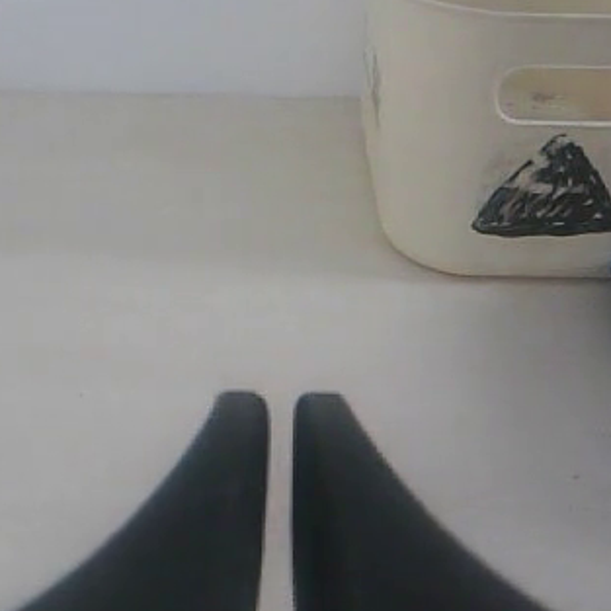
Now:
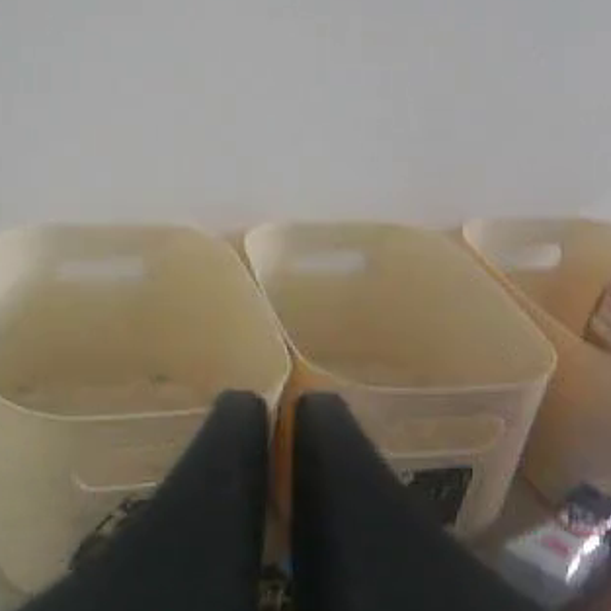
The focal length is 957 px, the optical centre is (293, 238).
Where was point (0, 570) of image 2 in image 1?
[385, 236]
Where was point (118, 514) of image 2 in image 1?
[538, 161]
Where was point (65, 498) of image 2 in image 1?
[477, 131]
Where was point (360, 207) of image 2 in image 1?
out of view
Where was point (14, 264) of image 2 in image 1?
out of view
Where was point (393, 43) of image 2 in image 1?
out of view
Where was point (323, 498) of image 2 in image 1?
on the gripper
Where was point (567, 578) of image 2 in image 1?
out of view
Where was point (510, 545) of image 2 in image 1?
out of view
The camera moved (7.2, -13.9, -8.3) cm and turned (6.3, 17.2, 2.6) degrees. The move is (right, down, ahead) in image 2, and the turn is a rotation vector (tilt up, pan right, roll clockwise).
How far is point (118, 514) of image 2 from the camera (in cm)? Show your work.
In image 1: (538, 161)
Lens distortion: small
Without the rotation = (538, 161) rotated by (-6.3, -17.2, -2.6) degrees = (244, 264)
Parallax in y = 264 - 514 = -250 px
Pixels from centre = 264 - 238 = 26 px
Depth = (focal length · move down - pixels from centre · move ahead) / parallax = (957 · (-13.9) - 26 · (-8.3)) / (-250) = (-13302.3 - (-215.8)) / (-250) = -13086.5 / (-250) = 52.3 cm
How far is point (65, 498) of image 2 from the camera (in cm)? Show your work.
In image 1: (477, 131)
Lens distortion: small
Without the rotation = (477, 131) rotated by (-6.3, -17.2, -2.6) degrees = (184, 236)
Parallax in y = 236 - 498 = -262 px
Pixels from centre = 236 - 238 = -2 px
Depth = (focal length · move down - pixels from centre · move ahead) / parallax = (957 · (-13.9) - (-2) · (-8.3)) / (-262) = (-13302.3 - 16.6) / (-262) = -13318.9 / (-262) = 50.8 cm
